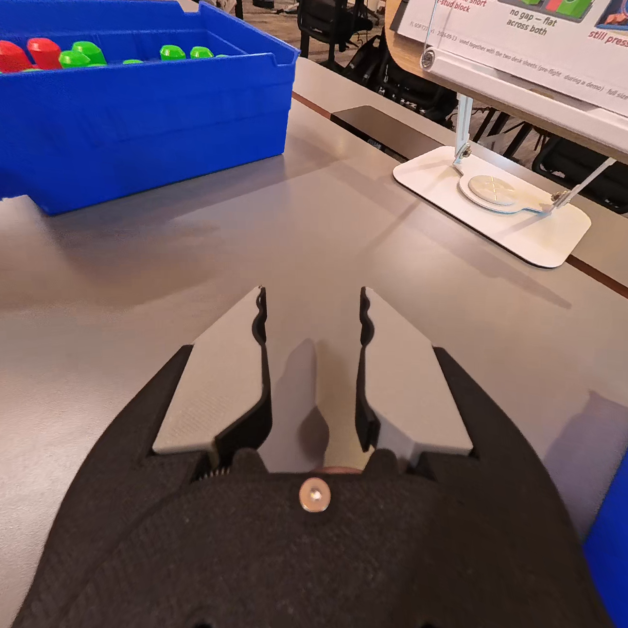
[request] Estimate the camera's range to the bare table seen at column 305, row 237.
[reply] 26.7 cm
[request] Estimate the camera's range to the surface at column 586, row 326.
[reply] 24.2 cm
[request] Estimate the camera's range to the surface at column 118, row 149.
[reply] 23.4 cm
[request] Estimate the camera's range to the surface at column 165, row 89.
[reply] 22.2 cm
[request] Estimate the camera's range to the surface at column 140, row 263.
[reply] 22.6 cm
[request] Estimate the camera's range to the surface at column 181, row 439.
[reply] 6.3 cm
